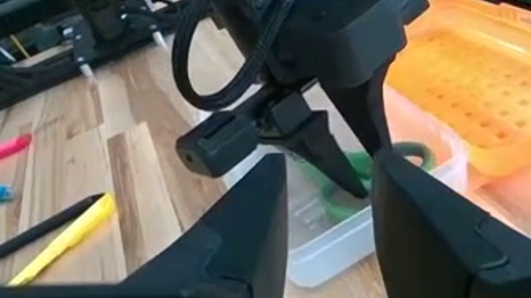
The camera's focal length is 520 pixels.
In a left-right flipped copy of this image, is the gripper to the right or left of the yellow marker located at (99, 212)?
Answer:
Left.
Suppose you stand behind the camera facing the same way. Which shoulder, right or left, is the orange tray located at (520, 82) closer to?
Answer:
Right.
